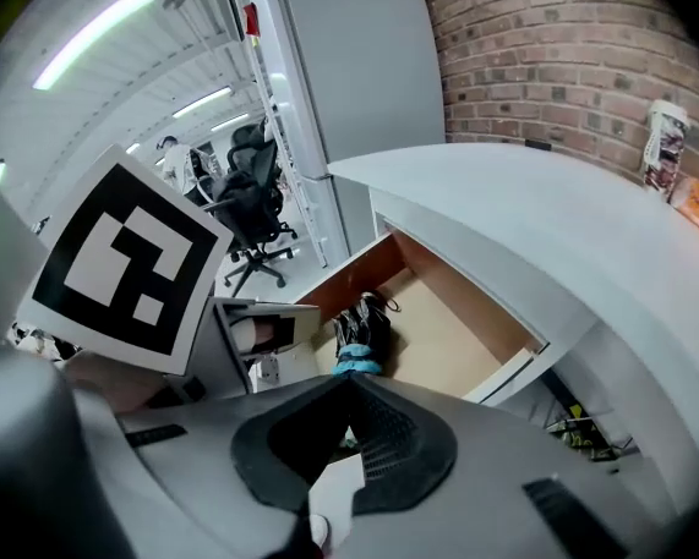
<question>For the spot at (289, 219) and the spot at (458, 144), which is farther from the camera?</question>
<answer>spot at (289, 219)</answer>
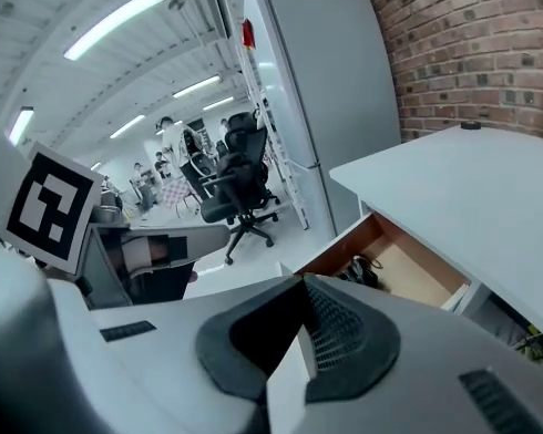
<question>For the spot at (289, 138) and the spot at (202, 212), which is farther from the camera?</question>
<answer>spot at (202, 212)</answer>
